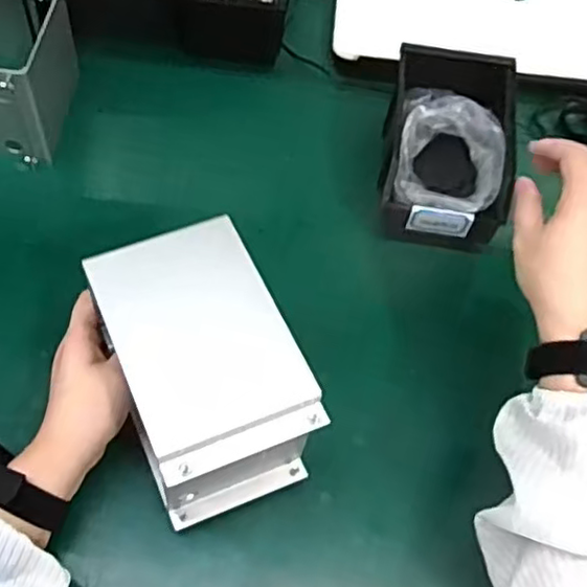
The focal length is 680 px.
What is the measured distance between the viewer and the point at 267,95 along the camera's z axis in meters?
0.715

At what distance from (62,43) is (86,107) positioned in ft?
0.251

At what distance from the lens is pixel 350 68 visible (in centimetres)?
71.9

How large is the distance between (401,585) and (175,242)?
0.284 meters

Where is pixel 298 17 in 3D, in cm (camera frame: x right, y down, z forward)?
(0.3, -30.0, 76.5)

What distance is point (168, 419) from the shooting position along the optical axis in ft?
1.262

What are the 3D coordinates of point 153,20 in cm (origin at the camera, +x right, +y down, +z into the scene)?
(-14.5, -27.9, 70.3)

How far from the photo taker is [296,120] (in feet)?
2.317

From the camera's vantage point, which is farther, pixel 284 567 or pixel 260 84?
pixel 260 84

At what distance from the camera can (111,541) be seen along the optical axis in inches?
17.78

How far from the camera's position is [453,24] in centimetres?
75.3

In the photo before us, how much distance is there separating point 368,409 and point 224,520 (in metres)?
0.141

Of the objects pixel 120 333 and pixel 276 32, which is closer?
pixel 120 333

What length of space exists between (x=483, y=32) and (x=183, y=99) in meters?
0.320

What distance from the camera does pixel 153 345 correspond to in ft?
1.338

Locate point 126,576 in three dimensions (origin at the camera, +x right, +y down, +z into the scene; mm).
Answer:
(-115, 194, 443)

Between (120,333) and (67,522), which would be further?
(67,522)

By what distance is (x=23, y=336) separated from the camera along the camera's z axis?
1.792 ft

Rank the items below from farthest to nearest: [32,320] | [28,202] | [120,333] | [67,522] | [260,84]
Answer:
[260,84] > [28,202] > [32,320] > [67,522] > [120,333]

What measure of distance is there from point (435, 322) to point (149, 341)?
0.863ft

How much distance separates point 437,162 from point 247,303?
0.308 metres

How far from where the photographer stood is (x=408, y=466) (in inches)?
20.19

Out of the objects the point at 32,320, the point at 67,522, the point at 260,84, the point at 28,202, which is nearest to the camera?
the point at 67,522
